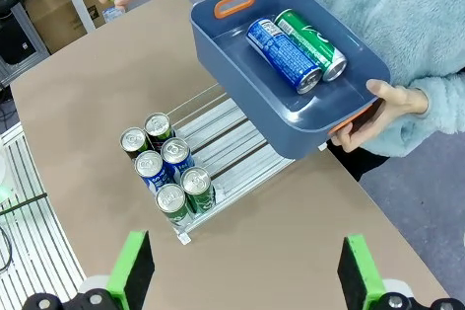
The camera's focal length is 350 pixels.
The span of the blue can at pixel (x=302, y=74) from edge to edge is 48 millimetres.
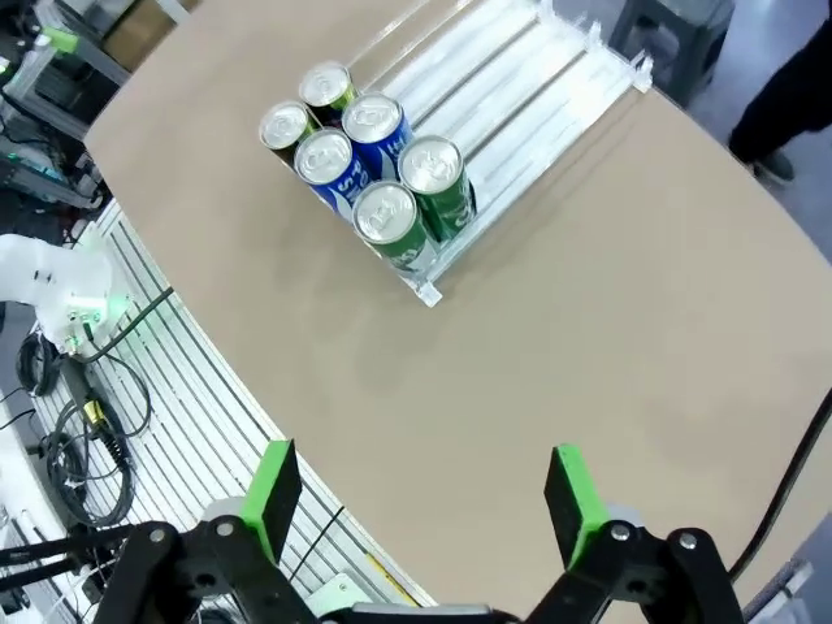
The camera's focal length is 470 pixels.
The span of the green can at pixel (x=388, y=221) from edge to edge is 48 millimetres.
